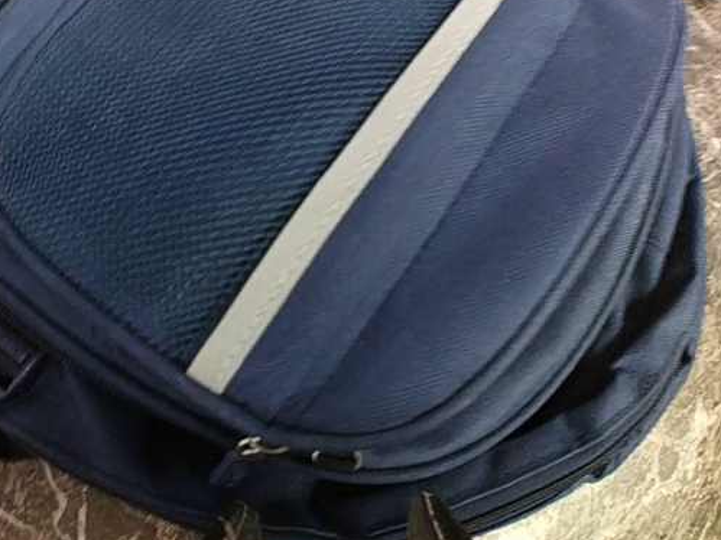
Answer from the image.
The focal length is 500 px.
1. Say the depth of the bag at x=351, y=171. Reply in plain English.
Roughly 11.0 centimetres from the viewpoint.
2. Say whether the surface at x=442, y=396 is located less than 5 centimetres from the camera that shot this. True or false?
false
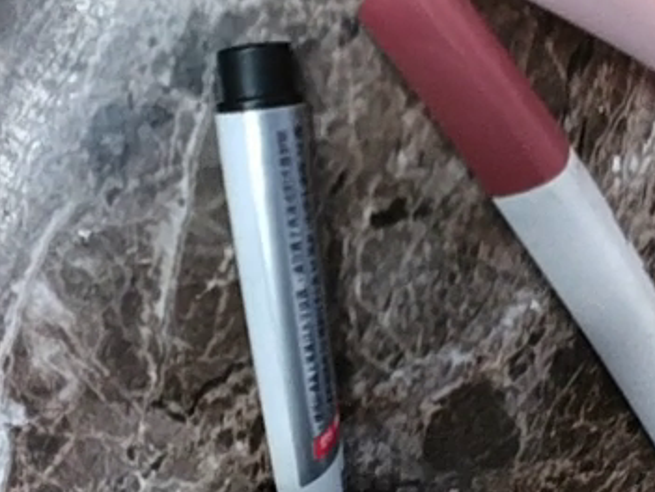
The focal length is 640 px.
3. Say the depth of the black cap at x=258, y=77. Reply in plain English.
Roughly 7.1 centimetres from the viewpoint.
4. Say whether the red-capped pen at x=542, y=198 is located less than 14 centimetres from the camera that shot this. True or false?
true
